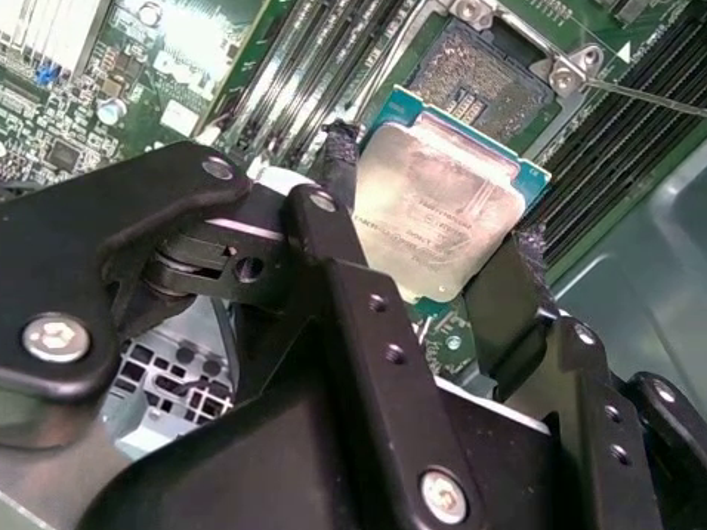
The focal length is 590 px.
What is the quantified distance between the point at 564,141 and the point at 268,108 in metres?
0.122

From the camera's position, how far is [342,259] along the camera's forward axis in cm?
9.7

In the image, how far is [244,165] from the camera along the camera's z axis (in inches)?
9.53

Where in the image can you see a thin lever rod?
[654, 98]

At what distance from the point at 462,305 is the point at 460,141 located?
6.52 inches

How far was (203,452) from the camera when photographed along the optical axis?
62 mm

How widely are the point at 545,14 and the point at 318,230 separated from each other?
16.0cm

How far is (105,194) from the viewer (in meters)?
0.085

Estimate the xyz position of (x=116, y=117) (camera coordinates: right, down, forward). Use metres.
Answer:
(-0.099, -0.061, 0.247)

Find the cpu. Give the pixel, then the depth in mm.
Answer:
(447, 218), 143 mm

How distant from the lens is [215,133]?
0.231 metres

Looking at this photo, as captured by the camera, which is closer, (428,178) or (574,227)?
(428,178)

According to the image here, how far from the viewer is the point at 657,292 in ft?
0.730

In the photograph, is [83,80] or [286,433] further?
[83,80]

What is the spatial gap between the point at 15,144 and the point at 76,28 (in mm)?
68

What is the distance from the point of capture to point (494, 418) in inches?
3.50

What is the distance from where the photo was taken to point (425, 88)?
9.07 inches

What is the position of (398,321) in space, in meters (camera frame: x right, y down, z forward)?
(0.007, 0.008, 0.085)

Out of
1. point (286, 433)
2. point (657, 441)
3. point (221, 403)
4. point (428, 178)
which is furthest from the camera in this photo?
point (221, 403)
